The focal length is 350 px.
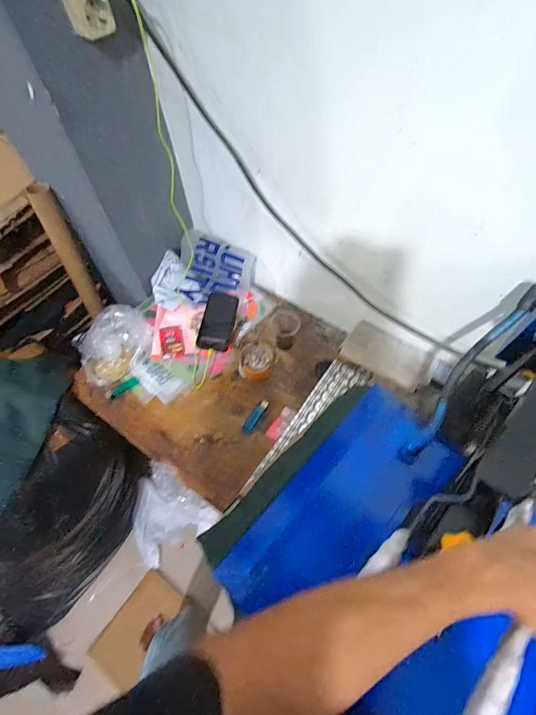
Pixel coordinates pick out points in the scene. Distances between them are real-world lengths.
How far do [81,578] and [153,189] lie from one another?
49.58 inches

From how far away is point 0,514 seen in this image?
0.790 metres

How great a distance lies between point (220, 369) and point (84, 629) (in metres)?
1.200

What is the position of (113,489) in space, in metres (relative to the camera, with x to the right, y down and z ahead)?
(-0.460, 0.392, 1.038)

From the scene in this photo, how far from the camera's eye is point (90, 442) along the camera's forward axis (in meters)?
0.886

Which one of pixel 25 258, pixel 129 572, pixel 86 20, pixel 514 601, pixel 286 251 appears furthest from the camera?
pixel 129 572

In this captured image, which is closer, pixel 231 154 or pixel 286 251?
pixel 231 154

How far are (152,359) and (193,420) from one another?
20.4cm

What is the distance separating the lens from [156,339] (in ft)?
2.991

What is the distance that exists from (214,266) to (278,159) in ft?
1.151

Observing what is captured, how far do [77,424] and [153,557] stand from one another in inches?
27.92

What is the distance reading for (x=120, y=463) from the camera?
3.316 ft

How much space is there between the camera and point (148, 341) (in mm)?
885

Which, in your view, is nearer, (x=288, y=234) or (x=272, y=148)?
(x=272, y=148)

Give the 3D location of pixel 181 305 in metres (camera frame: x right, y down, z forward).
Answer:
(-0.237, -0.144, 0.957)

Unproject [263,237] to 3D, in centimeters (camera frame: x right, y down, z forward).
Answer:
(-1.1, -29.0, 84.5)

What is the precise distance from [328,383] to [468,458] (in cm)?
40.0

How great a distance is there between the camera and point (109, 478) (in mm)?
979

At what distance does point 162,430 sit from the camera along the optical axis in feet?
2.615

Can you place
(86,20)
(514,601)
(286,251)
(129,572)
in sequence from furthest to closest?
1. (129,572)
2. (286,251)
3. (86,20)
4. (514,601)

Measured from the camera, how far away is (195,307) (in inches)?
37.48

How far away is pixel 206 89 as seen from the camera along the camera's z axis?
664 mm

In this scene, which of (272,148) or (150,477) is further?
(150,477)
